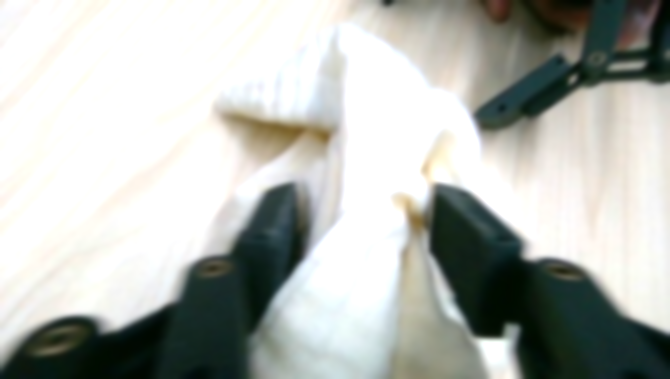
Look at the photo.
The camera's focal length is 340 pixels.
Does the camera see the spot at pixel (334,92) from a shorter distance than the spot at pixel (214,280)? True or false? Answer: false
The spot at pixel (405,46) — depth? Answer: about 18.6 cm
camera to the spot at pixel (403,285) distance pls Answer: about 9.3 cm
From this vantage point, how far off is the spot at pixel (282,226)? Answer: about 8.1 cm
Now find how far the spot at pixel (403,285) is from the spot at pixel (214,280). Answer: about 5.2 cm
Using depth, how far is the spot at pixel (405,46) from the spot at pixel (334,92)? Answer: about 9.8 cm
